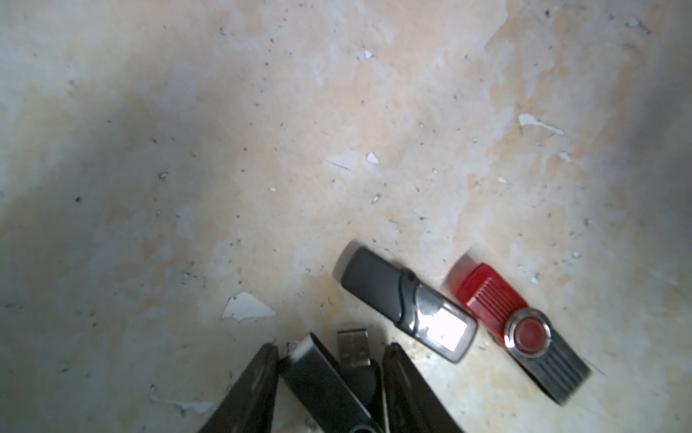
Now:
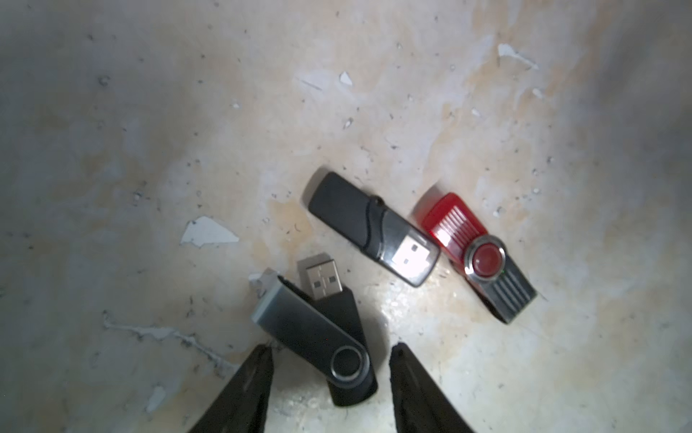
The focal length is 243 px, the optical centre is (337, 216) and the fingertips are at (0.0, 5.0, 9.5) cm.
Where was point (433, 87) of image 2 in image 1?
[456, 159]
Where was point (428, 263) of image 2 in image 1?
[466, 337]
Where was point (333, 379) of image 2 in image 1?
out of view
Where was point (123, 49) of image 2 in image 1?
[180, 148]
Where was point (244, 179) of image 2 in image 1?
[280, 255]
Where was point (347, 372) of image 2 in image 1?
out of view
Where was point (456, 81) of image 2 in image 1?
[479, 152]
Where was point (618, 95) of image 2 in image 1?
[654, 153]
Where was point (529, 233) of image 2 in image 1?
[574, 300]
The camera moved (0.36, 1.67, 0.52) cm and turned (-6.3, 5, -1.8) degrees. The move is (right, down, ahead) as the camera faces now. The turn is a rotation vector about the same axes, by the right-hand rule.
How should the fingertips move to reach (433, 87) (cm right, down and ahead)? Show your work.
Same point in image 1: (456, 159)
Lens distortion: small, but non-square pixels can throw off triangulation
Estimated depth ~ 10.0 cm
Right of the camera ~ 4.0 cm
Down from the camera ~ -5.0 cm
From the fingertips = (right, down, depth) - fingertips = (4.0, -5.0, 10.0) - (0.0, 5.0, 9.5) = (4.0, -10.0, 0.5) cm
Between the fingers? no
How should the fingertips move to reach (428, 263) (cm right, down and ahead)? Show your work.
Same point in image 1: (466, 337)
Lens distortion: small, but non-square pixels can throw off triangulation
Estimated depth ~ 9.3 cm
Right of the camera = (x - centre x) * depth / focal length = (428 - 337) * 9.3 / 243 = 3.5 cm
Down from the camera = (y - centre y) * depth / focal length = (263 - 216) * 9.3 / 243 = 1.8 cm
From the fingertips = (right, down, depth) - fingertips = (3.5, 1.8, 9.3) - (0.0, 5.0, 9.5) = (3.5, -3.2, -0.2) cm
Between the fingers? no
